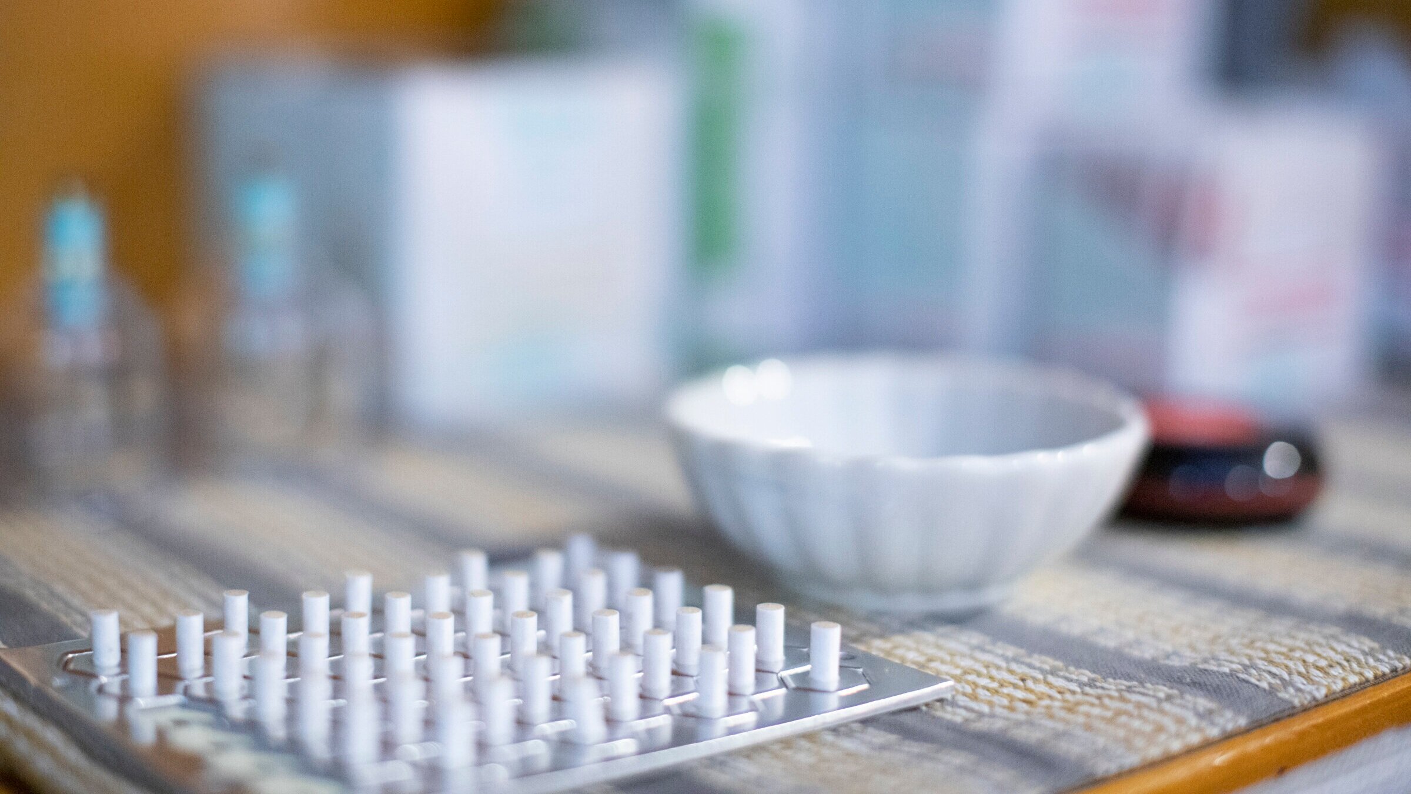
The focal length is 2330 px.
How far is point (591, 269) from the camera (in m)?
0.791
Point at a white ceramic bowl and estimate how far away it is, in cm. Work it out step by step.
Position in the image: (903, 472)
Endpoints: (683, 468), (1127, 472)
Span in the image = √((1127 - 683)² + (472 - 468)²) = 444 px
Real span ≈ 10.6 cm
Depth = focal length × real span / span in the image = 2330 × 10.6 / 444 = 55.6 cm
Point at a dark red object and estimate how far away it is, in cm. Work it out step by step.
Position in the image: (1222, 466)
Endpoints: (1143, 462), (1321, 472)
Span in the image = √((1321 - 1143)² + (472 - 462)²) = 178 px
Real span ≈ 4.8 cm
Depth = focal length × real span / span in the image = 2330 × 4.8 / 178 = 62.8 cm
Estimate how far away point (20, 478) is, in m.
0.672
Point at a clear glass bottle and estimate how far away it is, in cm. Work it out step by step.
Position in the image: (281, 341)
Endpoints: (267, 169), (290, 457)
Span in the image = √((290 - 267)² + (457 - 169)²) = 289 px
Real span ≈ 9.1 cm
Depth = focal length × real span / span in the image = 2330 × 9.1 / 289 = 73.4 cm
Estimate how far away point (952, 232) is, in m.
0.807
